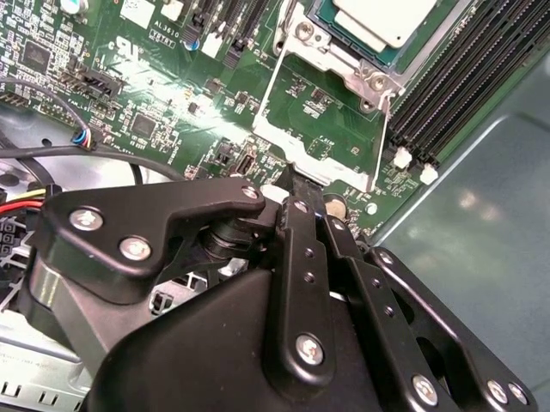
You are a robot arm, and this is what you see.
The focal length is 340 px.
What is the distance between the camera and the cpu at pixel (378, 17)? 15.5 centimeters.
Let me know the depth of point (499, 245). 15.5 centimeters.
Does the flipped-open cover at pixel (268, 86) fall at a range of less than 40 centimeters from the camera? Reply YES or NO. YES.
